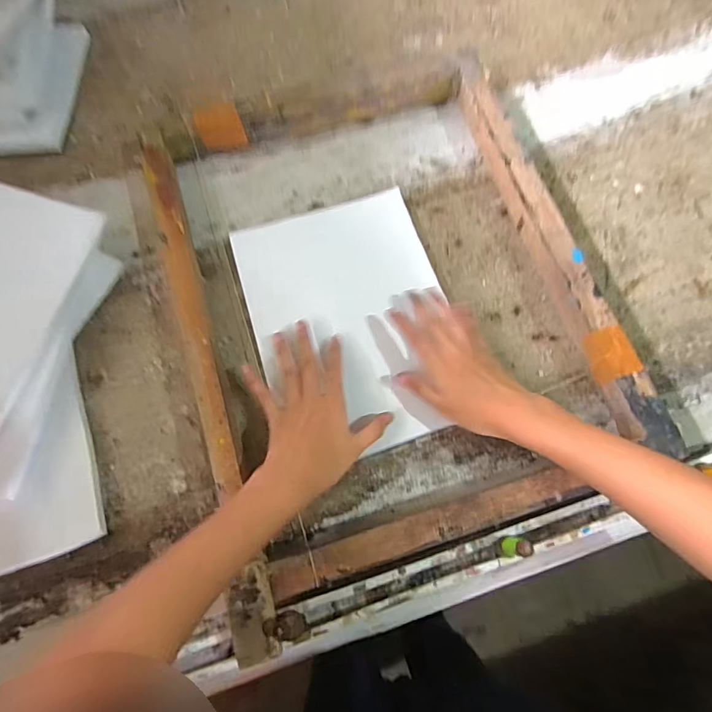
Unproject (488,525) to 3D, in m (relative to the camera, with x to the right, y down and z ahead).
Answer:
(0.109, 0.140, 0.387)

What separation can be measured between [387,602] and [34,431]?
336 mm

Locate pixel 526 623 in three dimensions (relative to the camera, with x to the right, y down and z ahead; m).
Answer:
(0.430, 0.673, 1.180)

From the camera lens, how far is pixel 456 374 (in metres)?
0.412

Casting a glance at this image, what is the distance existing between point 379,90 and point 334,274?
0.228 metres

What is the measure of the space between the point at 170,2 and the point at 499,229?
546mm

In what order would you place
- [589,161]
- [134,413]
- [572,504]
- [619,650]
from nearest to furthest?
[572,504] < [134,413] < [589,161] < [619,650]

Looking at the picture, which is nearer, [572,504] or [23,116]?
[572,504]

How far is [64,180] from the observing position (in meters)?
0.549

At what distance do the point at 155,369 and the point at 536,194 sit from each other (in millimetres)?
434

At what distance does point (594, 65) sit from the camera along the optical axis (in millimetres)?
612

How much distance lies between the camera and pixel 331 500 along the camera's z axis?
17.26 inches

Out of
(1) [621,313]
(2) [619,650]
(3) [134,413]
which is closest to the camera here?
(3) [134,413]

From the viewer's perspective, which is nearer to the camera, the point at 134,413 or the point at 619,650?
the point at 134,413

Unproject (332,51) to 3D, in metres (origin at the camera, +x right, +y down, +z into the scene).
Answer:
(-0.031, -0.401, 0.617)

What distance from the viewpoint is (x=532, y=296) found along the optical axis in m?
0.508

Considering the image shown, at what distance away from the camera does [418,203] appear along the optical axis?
54.6cm

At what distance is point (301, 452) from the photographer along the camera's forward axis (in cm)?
37.3

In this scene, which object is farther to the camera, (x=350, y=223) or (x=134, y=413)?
(x=350, y=223)

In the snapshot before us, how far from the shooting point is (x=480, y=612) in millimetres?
1201

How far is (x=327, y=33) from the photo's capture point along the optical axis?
0.625 metres

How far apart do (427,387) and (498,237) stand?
8.52 inches

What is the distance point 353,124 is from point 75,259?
1.154ft
